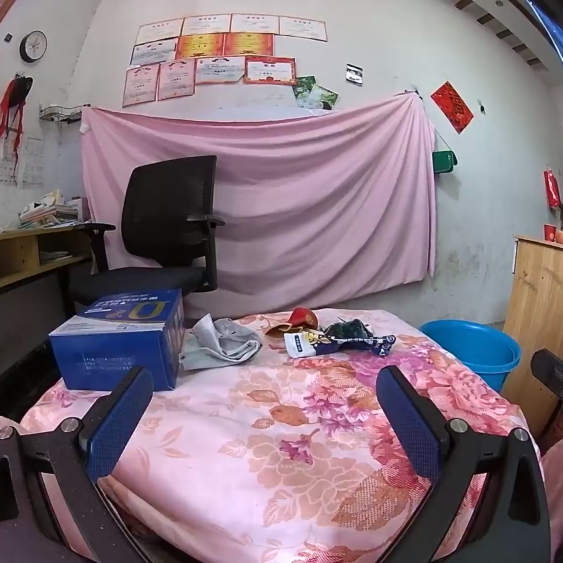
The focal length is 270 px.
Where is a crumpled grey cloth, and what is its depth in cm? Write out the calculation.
Location: (224, 344)
Edge pixels: (216, 320), (222, 367)
Span in pixels = √((222 − 216)² + (367 − 320)²) = 47 px
Physical span ≈ 6.0 cm
Depth = focal length × physical span / span in pixels = 270 × 6.0 / 47 = 34.5 cm
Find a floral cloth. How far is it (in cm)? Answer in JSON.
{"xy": [260, 433], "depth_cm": 19.5}
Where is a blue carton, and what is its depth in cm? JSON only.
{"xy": [122, 342], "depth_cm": 24.4}
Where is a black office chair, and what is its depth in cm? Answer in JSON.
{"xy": [169, 234], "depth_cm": 104.8}
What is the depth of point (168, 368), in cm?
26.6
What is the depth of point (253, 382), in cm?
28.4
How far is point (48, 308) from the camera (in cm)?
105.5
